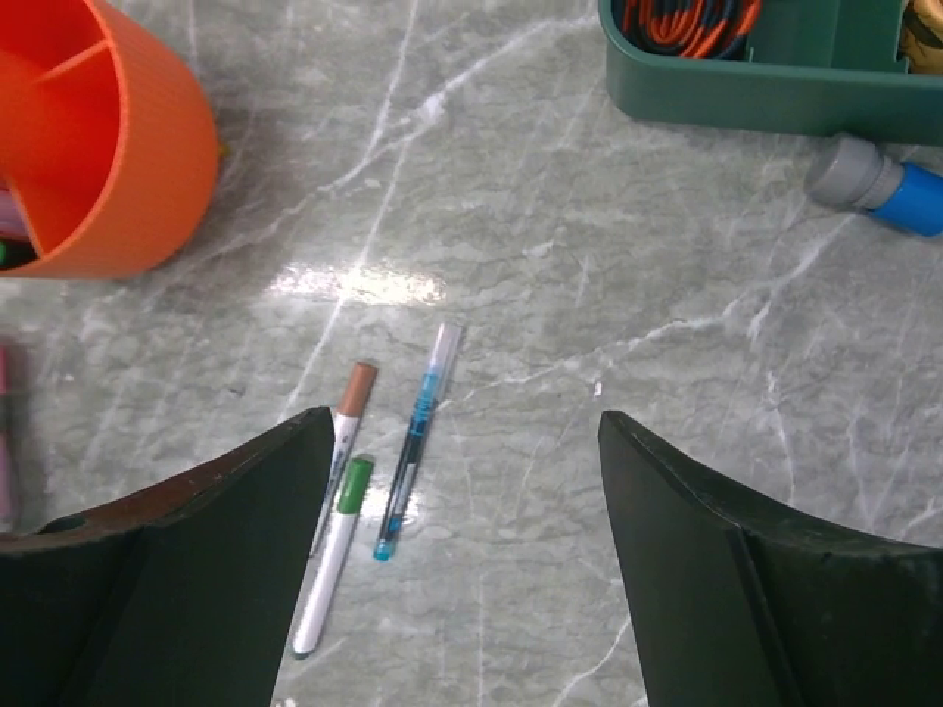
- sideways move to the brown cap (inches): left by 2.8
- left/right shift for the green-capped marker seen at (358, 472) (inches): left by 2.6
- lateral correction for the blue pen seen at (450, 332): left
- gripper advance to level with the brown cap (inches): 4.1
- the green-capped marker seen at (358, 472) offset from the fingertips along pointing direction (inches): 3.0
